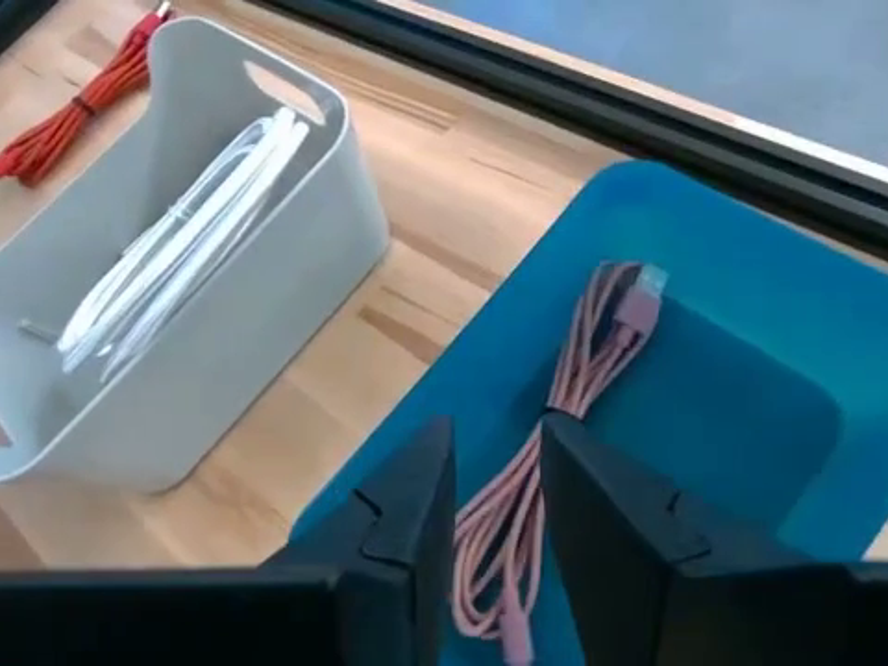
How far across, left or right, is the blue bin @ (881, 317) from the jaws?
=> 0.126 m right.
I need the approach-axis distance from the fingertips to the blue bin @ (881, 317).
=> Around 0.082 m.
